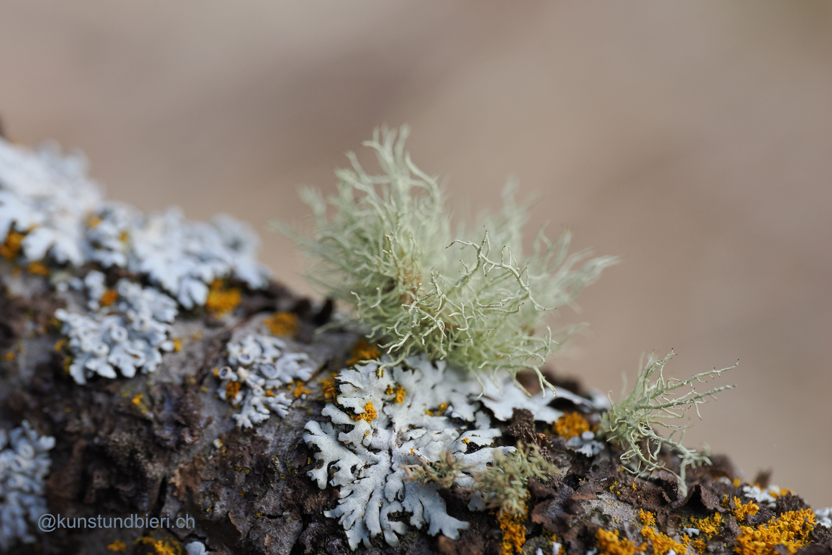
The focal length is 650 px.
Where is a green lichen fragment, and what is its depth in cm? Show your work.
Location: (440, 269)
Edges: (303, 199), (570, 333)
Span in the image = √((570 − 303)² + (333 − 199)²) = 299 px
Physical span ≈ 2.7 cm
Depth = focal length × physical span ÷ span in the image = 650 × 2.7 ÷ 299 = 5.9 cm
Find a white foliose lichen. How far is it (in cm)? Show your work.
Location: (177, 250)
Edges: (87, 233), (267, 270)
Span in the image = √((267 − 87)² + (270 − 233)²) = 184 px
Physical span ≈ 2.0 cm
Depth = focal length × physical span ÷ span in the image = 650 × 2.0 ÷ 184 = 7.1 cm
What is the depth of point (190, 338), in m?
0.063
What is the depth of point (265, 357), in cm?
5.9
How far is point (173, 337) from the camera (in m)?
0.063
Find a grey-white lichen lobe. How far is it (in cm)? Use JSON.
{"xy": [262, 378], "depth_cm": 5.8}
